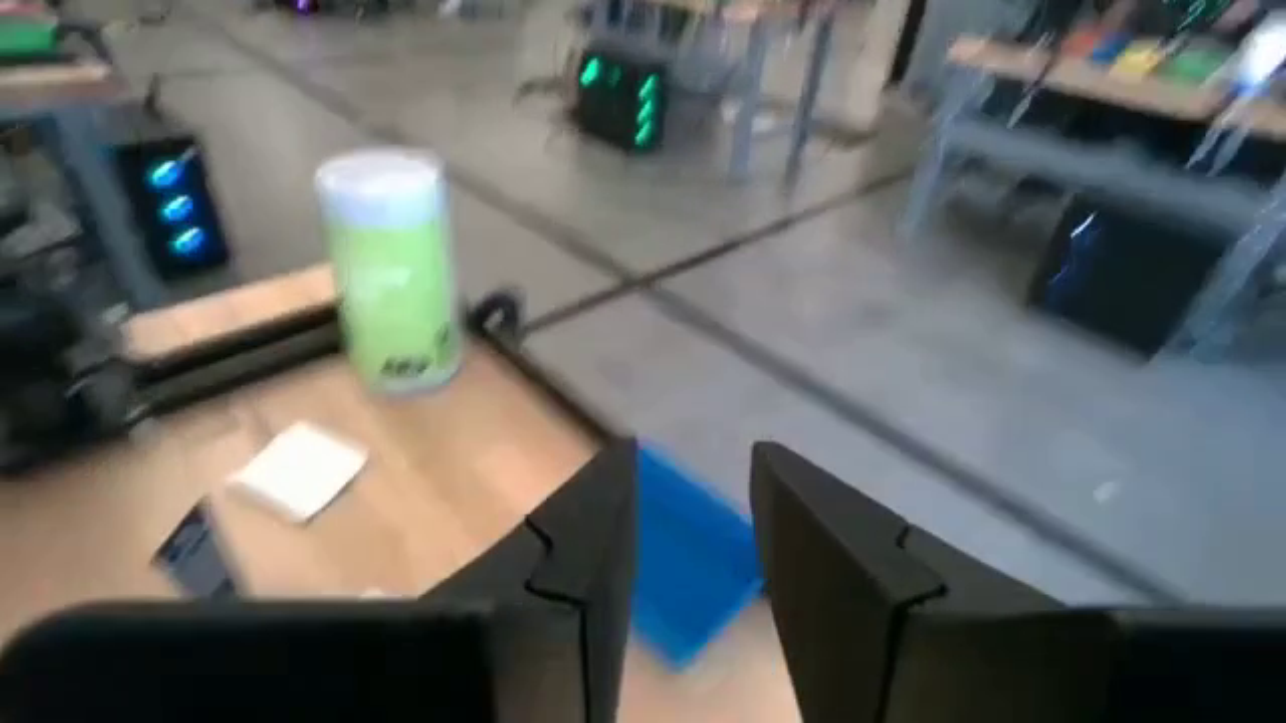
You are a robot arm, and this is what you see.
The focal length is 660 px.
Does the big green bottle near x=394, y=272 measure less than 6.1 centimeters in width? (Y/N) N
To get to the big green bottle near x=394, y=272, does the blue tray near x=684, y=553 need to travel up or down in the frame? up
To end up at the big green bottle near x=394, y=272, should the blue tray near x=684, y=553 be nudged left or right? left
